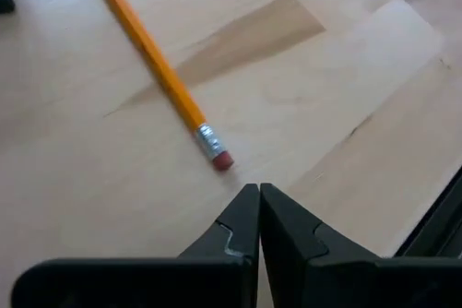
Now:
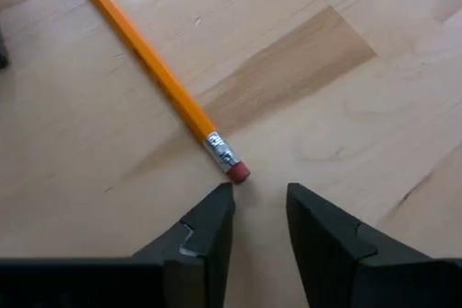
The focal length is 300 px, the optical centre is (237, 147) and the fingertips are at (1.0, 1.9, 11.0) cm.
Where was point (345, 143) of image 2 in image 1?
[302, 91]
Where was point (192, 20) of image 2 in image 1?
out of view
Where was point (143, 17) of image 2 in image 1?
out of view
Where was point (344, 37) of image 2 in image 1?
[301, 15]
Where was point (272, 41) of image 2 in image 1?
[243, 14]
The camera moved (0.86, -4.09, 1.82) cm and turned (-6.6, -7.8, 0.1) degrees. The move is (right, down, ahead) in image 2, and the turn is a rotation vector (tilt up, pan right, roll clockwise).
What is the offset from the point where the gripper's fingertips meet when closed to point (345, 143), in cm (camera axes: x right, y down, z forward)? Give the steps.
Match in image 1: (302, 91)
Lens distortion: small
Without the rotation = (302, 91) rotated by (6.6, 7.8, -0.1) degrees = (349, 51)
Shift in y = 51 - 143 = -92 px
Pixels from centre = 51 - 147 = -96 px
Depth = (focal length * move down - pixels from centre * move ahead) / shift = (300 * (-4.09) - (-96) * 1.82) / (-92) = (-1227 - (-174.72)) / (-92) = -1052.28 / (-92) = 11.4 cm
Right of the camera = (x - centre x) * depth / focal length = (345 - 237) * 11.4 / 300 = 4.1 cm
Down from the camera = (y - centre y) * depth / focal length = (143 - 147) * 11.4 / 300 = -0.2 cm
From the fingertips = (right, down, depth) - fingertips = (4.1, -0.2, 11.4) - (1.0, 1.9, 11.0) = (3.1, -2.1, 0.4) cm
Would the fingertips close on that exact spot? maybe
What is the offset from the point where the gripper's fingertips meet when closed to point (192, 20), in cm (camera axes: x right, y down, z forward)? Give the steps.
Match in image 1: out of view, so can't triangulate
Estimated depth ~ 12.2 cm
Right of the camera = (x - centre x) * depth / focal length = (192 - 237) * 12.2 / 300 = -1.8 cm
Down from the camera = (y - centre y) * depth / focal length = (20 - 147) * 12.2 / 300 = -5.2 cm
From the fingertips = (right, down, depth) - fingertips = (-1.8, -5.2, 12.2) - (1.0, 1.9, 11.0) = (-2.8, -7.1, 1.2) cm
Would the fingertips close on that exact spot? no
